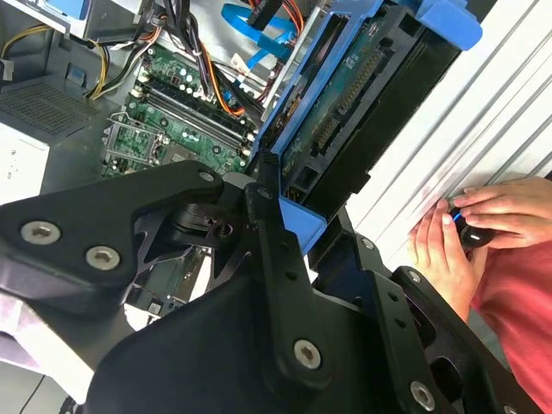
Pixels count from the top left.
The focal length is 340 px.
How far is the disk near [358, 109] from where the picture was taken? Use millimetres. A rough figure will do.
approx. 114 millimeters

Pixel [247, 381] vs pixel [475, 344]: is the first one farther from the camera?
no

In this image, which is closer: pixel [423, 395] or pixel [128, 134]?
pixel [423, 395]

Depth estimate for pixel [498, 169], please. Use millimetres. A rough figure will do.
approx. 466 millimeters

